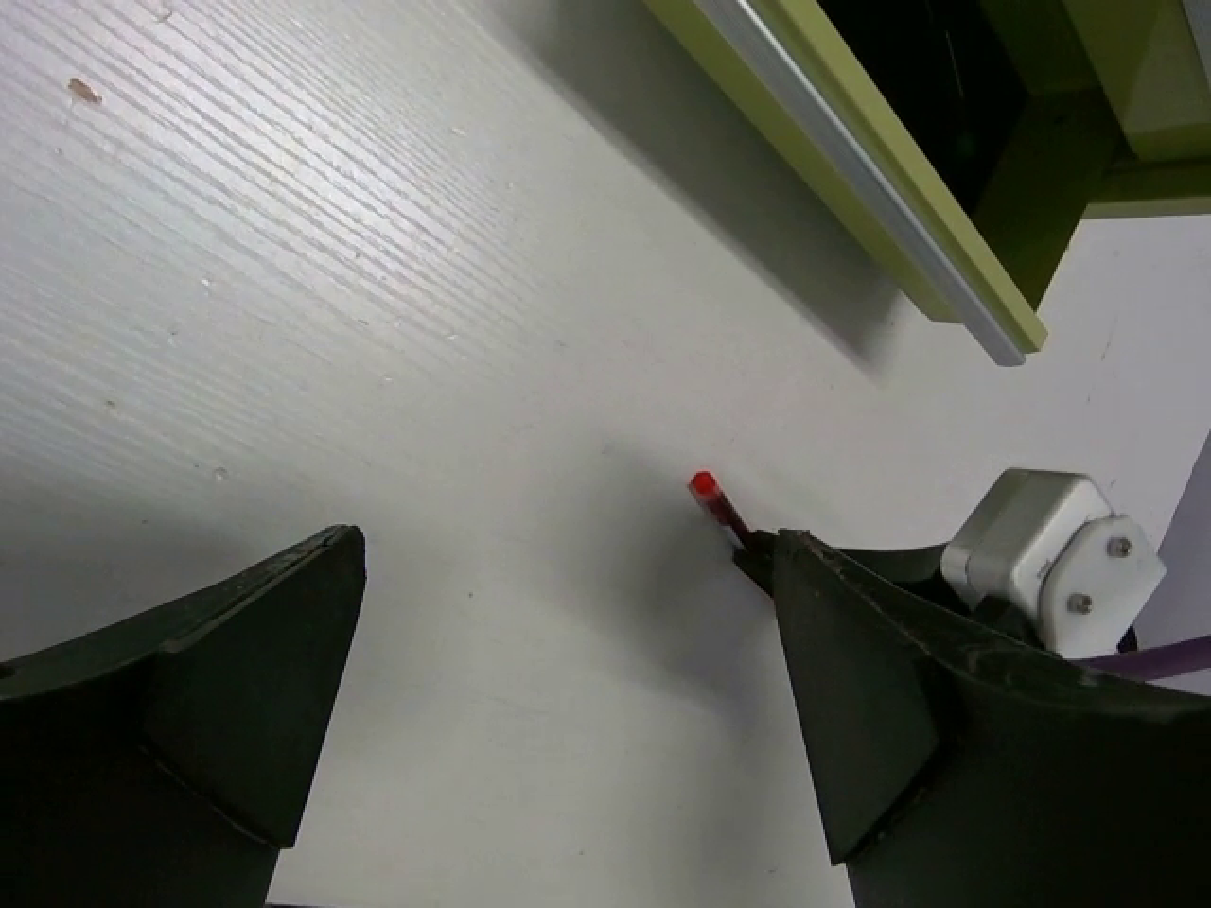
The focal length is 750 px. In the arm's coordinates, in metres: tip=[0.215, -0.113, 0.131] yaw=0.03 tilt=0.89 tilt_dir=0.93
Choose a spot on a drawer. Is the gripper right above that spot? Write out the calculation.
Drawer: pixel (909, 171)
Spot straight below the gripper: (356, 445)
Offset right in the image ≈ 0.164 m
Offset up in the image ≈ 0.089 m
Image right, in the arm's axes = (cos(yaw), sin(yaw)) = (cos(0.03), sin(0.03)) = (1.000, 0.030)
Image up, in the arm's axes = (-sin(yaw), cos(yaw)) = (-0.030, 1.000)
Move = offset right × image right + offset up × image up = 0.164 × (1.000, 0.030) + 0.089 × (-0.030, 1.000) = (0.161, 0.094) m
New position = tip + move = (0.215, -0.113) + (0.161, 0.094) = (0.376, -0.019) m
Length of the move = √(0.161² + 0.094²) = 0.186 m
Lined up (within 0.02 m)? 0.186 ≥ 0.02, so no
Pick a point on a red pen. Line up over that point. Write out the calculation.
Red pen: pixel (712, 498)
Spot straight below the gripper: (356, 445)
Offset right in the image ≈ 0.156 m
Offset up in the image ≈ -0.043 m
Image right, in the arm's axes = (cos(yaw), sin(yaw)) = (cos(0.03), sin(0.03)) = (1.000, 0.030)
Image up, in the arm's axes = (-sin(yaw), cos(yaw)) = (-0.030, 1.000)
Move = offset right × image right + offset up × image up = 0.156 × (1.000, 0.030) + (-0.043) × (-0.030, 1.000) = (0.157, -0.038) m
New position = tip + move = (0.215, -0.113) + (0.157, -0.038) = (0.372, -0.151) m
Length of the move = √(0.157² + (-0.038)²) = 0.162 m
Lined up to begin with (within 0.02 m)? 0.162 ≥ 0.02, so no
